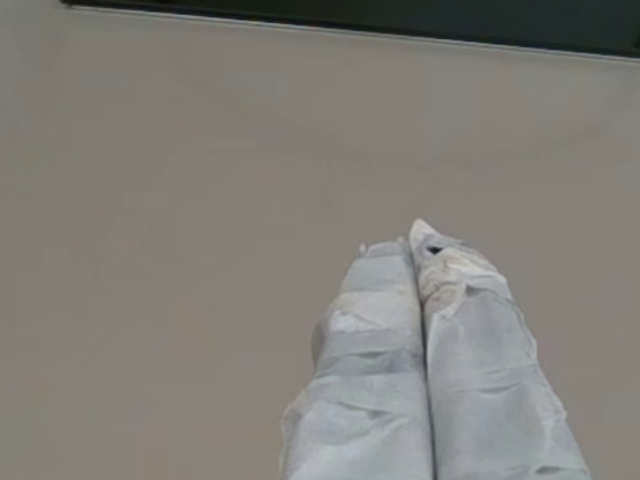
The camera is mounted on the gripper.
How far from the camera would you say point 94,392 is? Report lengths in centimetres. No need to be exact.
The depth is 26 centimetres.
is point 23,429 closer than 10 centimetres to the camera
No
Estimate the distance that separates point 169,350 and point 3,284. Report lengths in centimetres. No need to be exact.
It's about 6 centimetres.
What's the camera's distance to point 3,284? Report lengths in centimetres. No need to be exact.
Somewhere near 28 centimetres.
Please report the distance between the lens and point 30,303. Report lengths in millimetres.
About 279 millimetres.
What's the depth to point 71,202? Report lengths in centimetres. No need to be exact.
31 centimetres or so.
